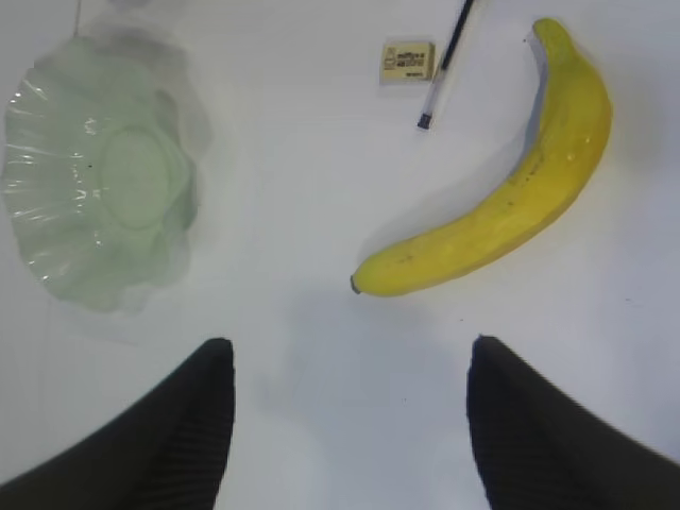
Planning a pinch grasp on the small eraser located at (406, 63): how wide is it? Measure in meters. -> roughly 0.034 meters
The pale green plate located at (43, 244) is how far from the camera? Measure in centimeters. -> roughly 47.2 centimeters
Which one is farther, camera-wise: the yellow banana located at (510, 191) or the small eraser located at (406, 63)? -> the small eraser
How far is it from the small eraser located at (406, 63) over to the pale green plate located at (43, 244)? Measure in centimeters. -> roughly 35.8 centimeters
